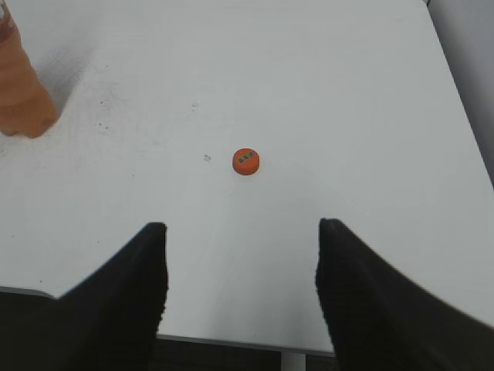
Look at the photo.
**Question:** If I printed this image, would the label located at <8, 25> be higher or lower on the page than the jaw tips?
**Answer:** higher

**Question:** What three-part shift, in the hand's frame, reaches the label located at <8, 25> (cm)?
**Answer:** 20.3 centimetres left, 5.2 centimetres up and 26.4 centimetres forward

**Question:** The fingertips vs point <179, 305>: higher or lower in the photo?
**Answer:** higher

